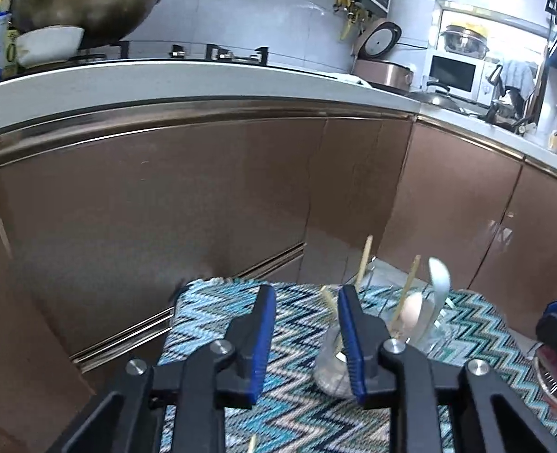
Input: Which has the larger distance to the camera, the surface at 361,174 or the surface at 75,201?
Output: surface at 361,174
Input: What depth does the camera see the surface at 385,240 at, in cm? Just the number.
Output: 117.6
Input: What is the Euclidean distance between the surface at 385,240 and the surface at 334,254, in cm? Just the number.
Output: 43.3
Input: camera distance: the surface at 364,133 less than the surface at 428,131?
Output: Yes
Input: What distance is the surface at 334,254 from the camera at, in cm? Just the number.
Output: 86.1
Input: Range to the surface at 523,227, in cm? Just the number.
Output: 73.4
